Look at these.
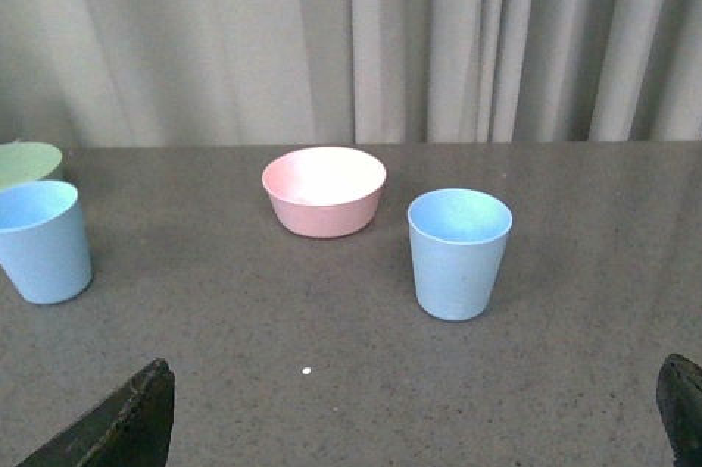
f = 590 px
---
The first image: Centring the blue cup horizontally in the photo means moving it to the left.
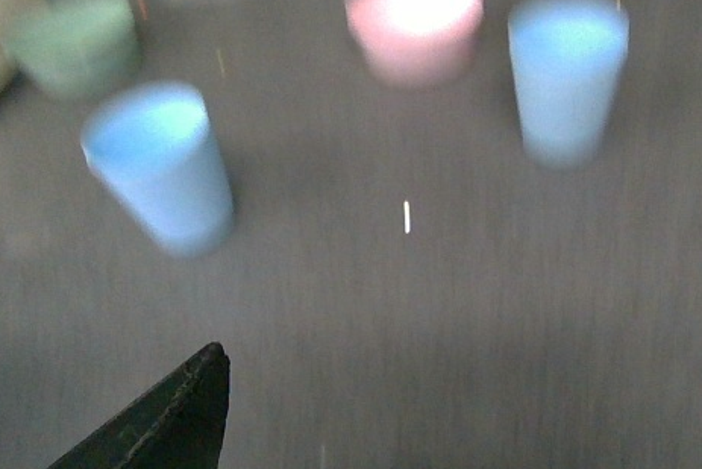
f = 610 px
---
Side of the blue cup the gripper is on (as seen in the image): right
